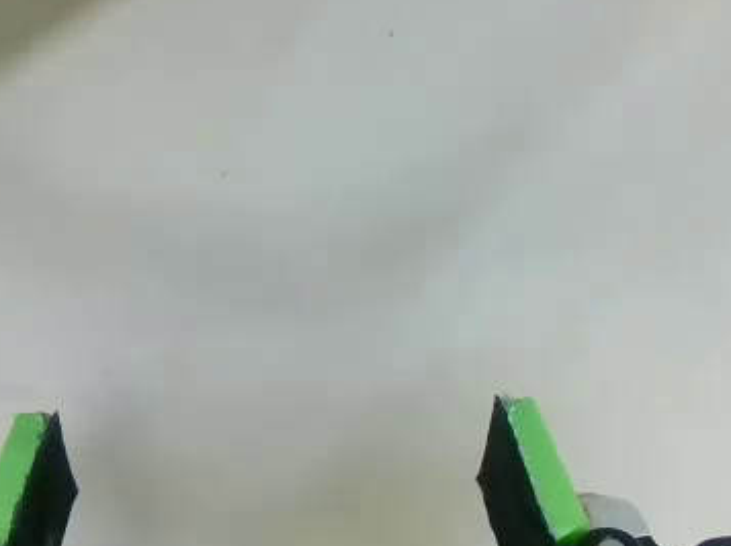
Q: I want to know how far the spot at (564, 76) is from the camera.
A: about 24.1 centimeters
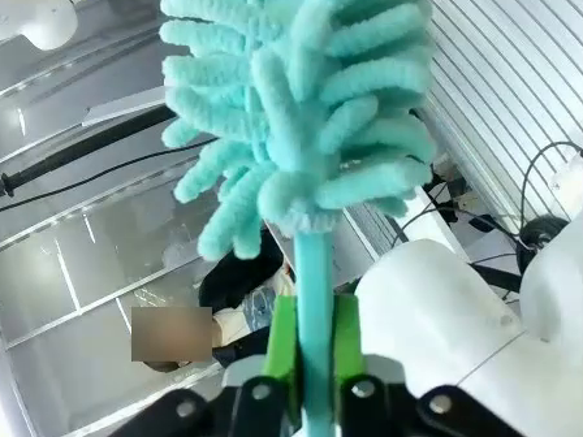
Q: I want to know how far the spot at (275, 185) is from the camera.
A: about 10.3 centimeters
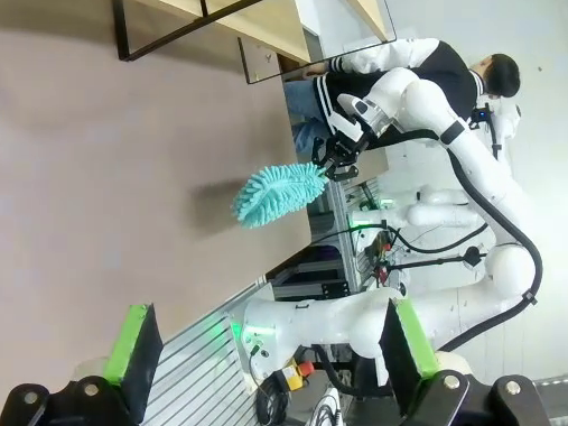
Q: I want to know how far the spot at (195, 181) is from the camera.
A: about 70.4 centimeters
